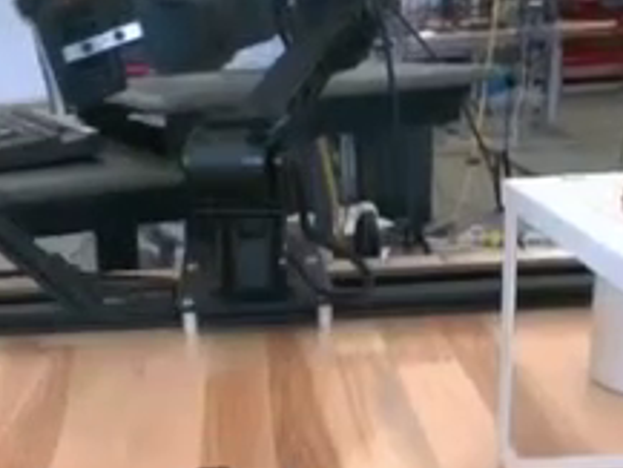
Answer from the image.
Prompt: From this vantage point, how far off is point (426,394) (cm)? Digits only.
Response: 60.3

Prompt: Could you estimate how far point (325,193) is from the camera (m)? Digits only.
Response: 0.794

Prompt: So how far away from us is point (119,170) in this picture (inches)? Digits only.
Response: 43.0

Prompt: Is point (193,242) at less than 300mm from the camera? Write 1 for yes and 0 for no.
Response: 0

